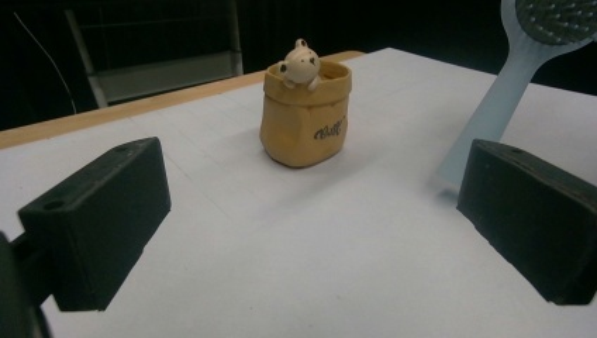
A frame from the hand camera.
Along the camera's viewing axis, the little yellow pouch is 25 cm out.
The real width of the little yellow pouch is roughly 7 cm.
